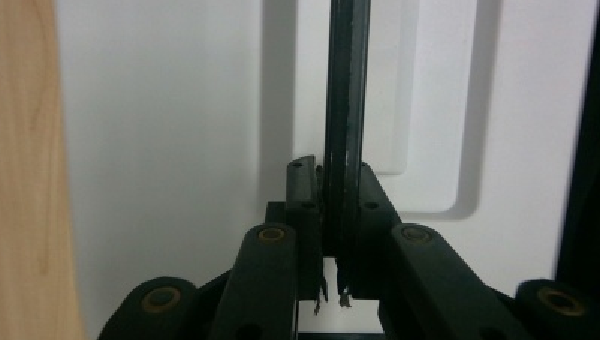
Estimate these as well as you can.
The point at (368, 270) and the point at (42, 310): which one is nearer to the camera?
=> the point at (368, 270)
Report the depth value at the point at (59, 264). Round it. Don't use digits.
=> twenty-six centimetres
Is distance camera to the point at (33, 229) smaller than 40 centimetres?
=> yes
What's the depth of the point at (373, 190) in this frame? Round it. Don't use digits.
=> nine centimetres
